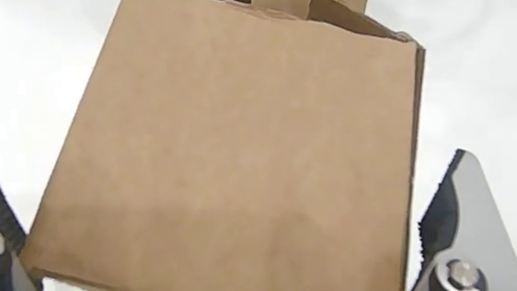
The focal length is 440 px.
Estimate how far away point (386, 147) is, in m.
0.103
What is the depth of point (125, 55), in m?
0.108
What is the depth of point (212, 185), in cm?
9.4
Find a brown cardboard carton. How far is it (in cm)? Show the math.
Position in the image: (235, 169)
Opposite edges: (76, 115), (411, 190)
Size in the image = √((411 − 76)² + (190 − 115)²) = 343 px
Actual size ≈ 7.8 cm
Distance from the camera = focal length × actual size / size in the image = 440 × 7.8 / 343 = 10.0 cm
